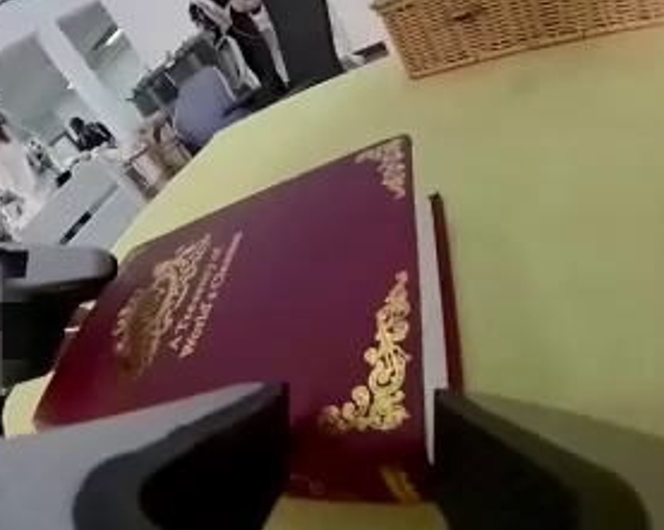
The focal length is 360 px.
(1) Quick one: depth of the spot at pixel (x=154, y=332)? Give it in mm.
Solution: 161
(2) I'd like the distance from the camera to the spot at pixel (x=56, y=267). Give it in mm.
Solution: 218
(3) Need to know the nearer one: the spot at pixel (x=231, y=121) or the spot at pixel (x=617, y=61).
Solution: spot at pixel (x=617, y=61)
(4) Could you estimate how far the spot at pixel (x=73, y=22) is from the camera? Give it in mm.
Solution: 3254
